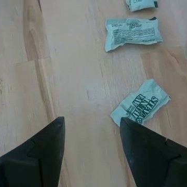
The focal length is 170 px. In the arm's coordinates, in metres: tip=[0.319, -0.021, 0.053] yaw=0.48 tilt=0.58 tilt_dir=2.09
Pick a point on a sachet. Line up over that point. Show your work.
Sachet: pixel (140, 102)
Going straight down, the gripper lands at: (90, 127)
Gap right in the image ≈ 0.046 m
Gap up in the image ≈ 0.022 m
Image right, in the arm's axes = (cos(yaw), sin(yaw)) = (cos(0.48), sin(0.48)) = (0.887, 0.462)
Image up, in the arm's axes = (-sin(yaw), cos(yaw)) = (-0.462, 0.887)
Move = gap right · image right + gap up · image up = 0.046 · (0.887, 0.462) + 0.022 · (-0.462, 0.887) = (0.031, 0.041) m
Goal = tip + move = (0.319, -0.021) + (0.031, 0.041) = (0.350, 0.020) m
Length of the move = √(0.031² + 0.041²) = 0.051 m
Already lined up (within 0.02 m)? 0.051 ≥ 0.02, so no
